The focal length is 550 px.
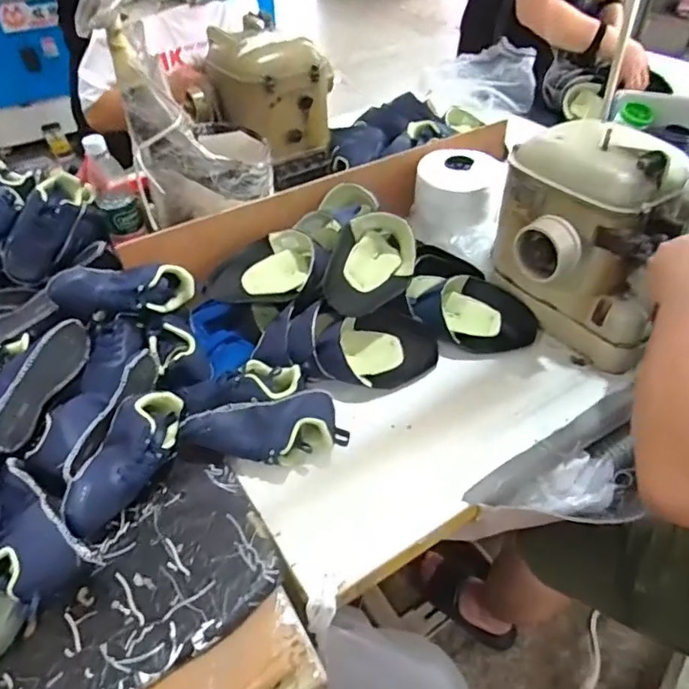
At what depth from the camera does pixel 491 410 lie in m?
0.791

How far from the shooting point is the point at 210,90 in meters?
1.155

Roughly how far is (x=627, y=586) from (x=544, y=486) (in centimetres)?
22.3

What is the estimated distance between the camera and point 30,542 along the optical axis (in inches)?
21.95

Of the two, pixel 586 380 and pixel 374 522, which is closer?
pixel 374 522

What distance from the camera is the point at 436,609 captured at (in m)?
1.333

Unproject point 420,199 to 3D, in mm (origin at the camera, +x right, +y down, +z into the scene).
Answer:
(144, -275, 1042)

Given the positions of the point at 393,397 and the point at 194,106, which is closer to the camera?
the point at 393,397

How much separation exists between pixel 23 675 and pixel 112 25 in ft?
2.448

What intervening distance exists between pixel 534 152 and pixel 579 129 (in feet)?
0.217

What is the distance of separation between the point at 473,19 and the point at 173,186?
139.4cm

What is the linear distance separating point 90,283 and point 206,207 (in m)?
0.229

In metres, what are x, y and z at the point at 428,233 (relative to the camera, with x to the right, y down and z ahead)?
(0.162, -0.213, 1.056)

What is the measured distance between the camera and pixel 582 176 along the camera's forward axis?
0.760 metres

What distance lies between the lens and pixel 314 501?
68.3cm

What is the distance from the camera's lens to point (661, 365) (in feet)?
1.879

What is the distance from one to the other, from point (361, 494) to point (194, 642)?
24.6cm

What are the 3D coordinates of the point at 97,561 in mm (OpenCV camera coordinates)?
(-277, 243, 617)

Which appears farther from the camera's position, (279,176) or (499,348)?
(279,176)

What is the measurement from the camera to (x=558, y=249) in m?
0.740

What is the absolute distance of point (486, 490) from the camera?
687 mm

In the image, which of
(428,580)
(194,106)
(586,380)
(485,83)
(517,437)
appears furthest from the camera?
(485,83)

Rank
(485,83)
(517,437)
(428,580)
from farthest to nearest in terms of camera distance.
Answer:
(485,83) → (428,580) → (517,437)
